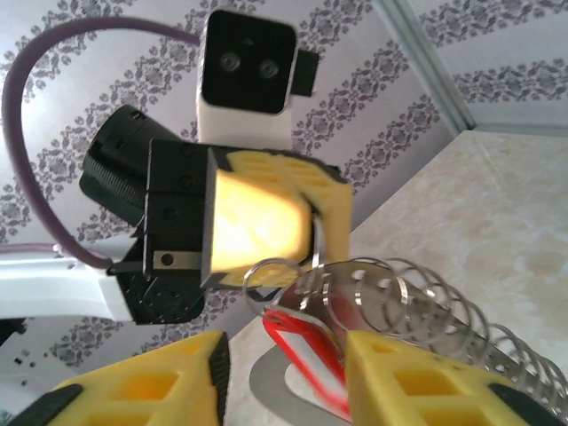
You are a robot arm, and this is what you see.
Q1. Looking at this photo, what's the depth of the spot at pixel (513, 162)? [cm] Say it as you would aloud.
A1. Fifty-five centimetres.

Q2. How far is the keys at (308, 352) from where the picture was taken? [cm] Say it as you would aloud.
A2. Eleven centimetres.

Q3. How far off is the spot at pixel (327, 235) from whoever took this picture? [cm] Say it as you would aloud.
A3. Ten centimetres.

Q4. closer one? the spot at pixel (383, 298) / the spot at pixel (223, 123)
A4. The spot at pixel (383, 298).

